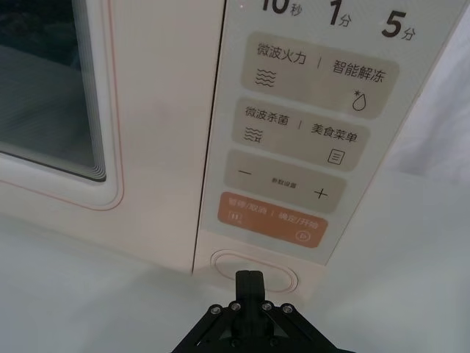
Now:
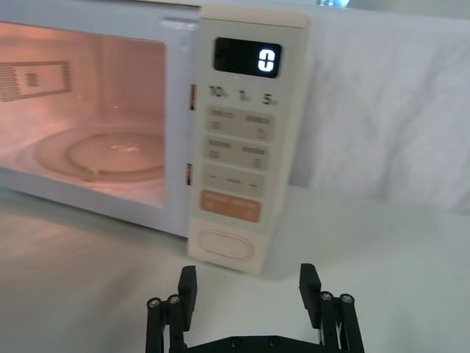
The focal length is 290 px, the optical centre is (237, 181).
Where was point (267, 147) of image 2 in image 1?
[366, 129]
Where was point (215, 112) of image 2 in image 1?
[266, 51]
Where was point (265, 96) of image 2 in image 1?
[392, 17]
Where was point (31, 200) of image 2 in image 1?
out of view
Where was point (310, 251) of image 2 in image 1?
[355, 257]
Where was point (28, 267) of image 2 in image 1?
out of view
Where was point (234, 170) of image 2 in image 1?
[289, 165]
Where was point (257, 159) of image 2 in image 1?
[338, 150]
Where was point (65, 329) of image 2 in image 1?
out of view
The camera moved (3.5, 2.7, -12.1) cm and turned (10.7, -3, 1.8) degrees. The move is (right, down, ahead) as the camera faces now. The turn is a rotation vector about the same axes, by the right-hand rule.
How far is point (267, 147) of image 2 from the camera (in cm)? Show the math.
Match in image 1: (366, 129)
Lens distortion: small
With the camera's turn undone = (366, 129) rotated by (-10.7, 3, -1.8) degrees = (381, 179)
Disparity in x = 381 - 267 = 114 px
Pixels from centre = 381 - 237 = 144 px
Depth = (focal length · move right - pixels from centre · move ahead) / disparity = (290 · 3.5 - 144 · (-12.1)) / 114 = (1015 - (-1742.4)) / 114 = 2757.4 / 114 = 24.2 cm
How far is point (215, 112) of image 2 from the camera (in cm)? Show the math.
Match in image 1: (266, 51)
Lens distortion: small
With the camera's turn undone = (266, 51) rotated by (-10.7, 3, -1.8) degrees = (276, 110)
Disparity in x = 276 - 215 = 61 px
Pixels from centre = 276 - 237 = 39 px
Depth = (focal length · move right - pixels from centre · move ahead) / disparity = (290 · 3.5 - 39 · (-12.1)) / 61 = (1015 - (-471.9)) / 61 = 1486.9 / 61 = 24.4 cm
